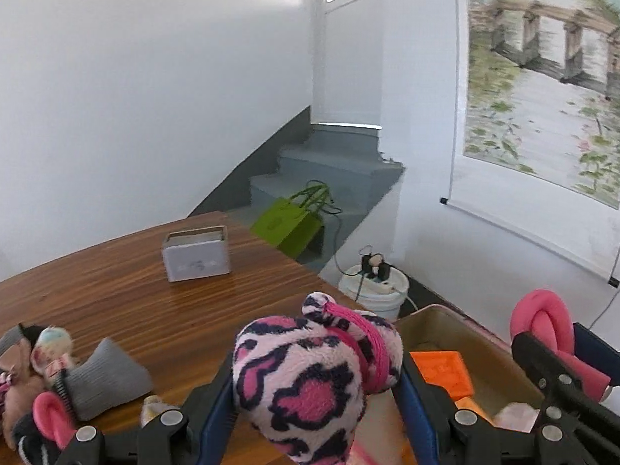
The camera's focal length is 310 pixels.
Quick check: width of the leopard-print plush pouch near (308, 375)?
approx. 4.8 cm
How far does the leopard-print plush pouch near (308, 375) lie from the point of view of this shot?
approx. 8.6 cm
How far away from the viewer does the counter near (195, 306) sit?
approx. 41.5 cm
